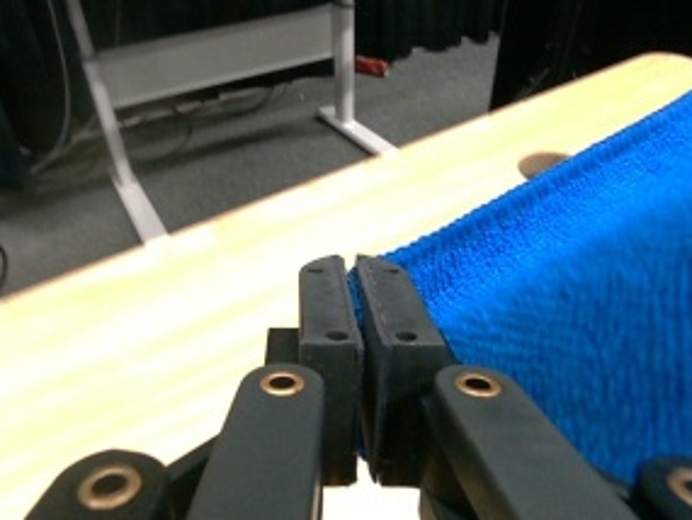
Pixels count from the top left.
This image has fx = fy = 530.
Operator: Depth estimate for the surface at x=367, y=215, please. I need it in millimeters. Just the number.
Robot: 329
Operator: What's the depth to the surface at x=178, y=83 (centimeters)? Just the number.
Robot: 141.5
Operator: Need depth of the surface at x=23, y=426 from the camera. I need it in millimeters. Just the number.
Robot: 212
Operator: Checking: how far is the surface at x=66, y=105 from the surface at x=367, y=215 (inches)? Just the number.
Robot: 59.0
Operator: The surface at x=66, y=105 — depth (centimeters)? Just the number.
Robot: 149.5
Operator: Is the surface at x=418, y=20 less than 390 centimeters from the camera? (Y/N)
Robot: Y.
